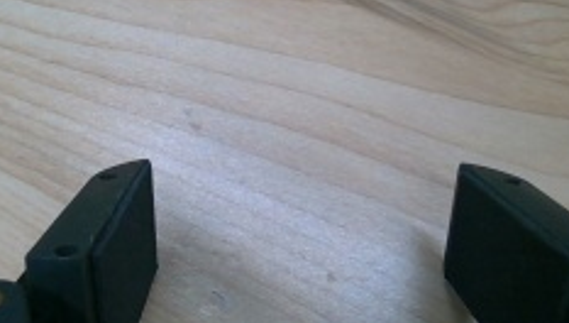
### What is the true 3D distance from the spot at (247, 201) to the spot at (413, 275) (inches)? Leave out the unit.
1.5

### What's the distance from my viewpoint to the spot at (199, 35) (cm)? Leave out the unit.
13.9

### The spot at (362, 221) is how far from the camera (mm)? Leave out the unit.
113

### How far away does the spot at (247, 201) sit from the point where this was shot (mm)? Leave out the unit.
114

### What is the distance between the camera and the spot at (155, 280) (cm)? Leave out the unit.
10.4

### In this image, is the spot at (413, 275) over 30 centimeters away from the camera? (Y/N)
N

